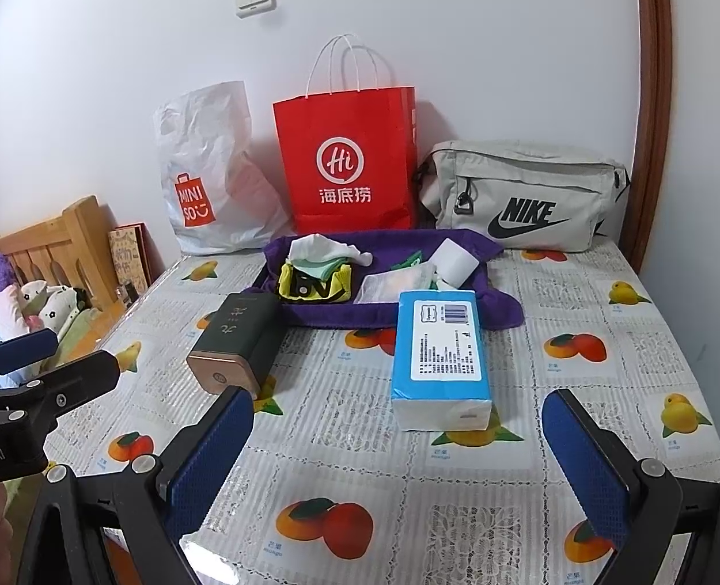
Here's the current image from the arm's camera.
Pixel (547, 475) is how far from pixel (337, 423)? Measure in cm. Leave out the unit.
21

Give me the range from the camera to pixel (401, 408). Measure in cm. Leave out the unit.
30

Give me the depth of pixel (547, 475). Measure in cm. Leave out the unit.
26

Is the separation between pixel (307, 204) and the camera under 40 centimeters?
No.

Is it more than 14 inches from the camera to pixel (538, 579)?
No.

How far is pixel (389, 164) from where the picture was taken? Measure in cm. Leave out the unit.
57

